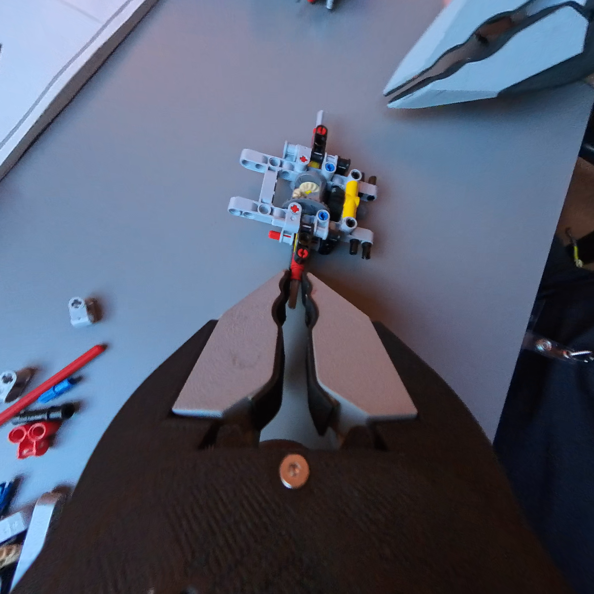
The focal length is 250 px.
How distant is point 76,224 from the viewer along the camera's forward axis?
14.4 cm

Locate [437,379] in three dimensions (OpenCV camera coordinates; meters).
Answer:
(0.041, 0.024, 0.073)

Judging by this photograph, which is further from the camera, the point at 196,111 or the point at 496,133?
the point at 496,133

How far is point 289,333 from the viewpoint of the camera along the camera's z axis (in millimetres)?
149

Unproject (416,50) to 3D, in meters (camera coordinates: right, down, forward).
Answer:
(0.072, -0.149, 0.151)

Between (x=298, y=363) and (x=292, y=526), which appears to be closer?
(x=292, y=526)

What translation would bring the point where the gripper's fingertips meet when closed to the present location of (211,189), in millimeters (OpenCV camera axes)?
(-54, -54, 7)

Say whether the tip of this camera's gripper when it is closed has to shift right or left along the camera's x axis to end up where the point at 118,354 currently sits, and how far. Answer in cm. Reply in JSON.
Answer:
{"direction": "left", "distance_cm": 9.6}

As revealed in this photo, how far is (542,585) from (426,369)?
43 millimetres

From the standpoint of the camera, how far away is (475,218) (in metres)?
0.18

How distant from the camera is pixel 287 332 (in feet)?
0.49

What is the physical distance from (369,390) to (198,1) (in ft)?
0.94

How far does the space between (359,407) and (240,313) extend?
5.6 cm

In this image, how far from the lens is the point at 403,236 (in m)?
0.17

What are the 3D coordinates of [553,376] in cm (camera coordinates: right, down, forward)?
(19.4, 6.0, 18.8)

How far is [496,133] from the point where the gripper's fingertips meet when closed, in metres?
0.20

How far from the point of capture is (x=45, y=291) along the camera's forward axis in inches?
5.33

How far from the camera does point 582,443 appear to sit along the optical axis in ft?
0.54

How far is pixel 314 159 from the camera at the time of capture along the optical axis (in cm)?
14.6

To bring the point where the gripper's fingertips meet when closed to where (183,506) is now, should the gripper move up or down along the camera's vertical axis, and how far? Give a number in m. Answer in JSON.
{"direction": "down", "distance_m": 0.053}

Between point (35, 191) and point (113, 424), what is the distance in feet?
0.54

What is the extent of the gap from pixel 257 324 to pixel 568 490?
23.5 centimetres

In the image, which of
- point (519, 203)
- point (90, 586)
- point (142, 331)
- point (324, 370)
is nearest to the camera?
point (90, 586)

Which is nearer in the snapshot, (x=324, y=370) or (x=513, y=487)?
(x=324, y=370)

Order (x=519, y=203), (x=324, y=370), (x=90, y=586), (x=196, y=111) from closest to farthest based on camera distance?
(x=90, y=586) < (x=324, y=370) < (x=196, y=111) < (x=519, y=203)

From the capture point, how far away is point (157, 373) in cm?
7.4

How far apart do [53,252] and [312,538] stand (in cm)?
18.2
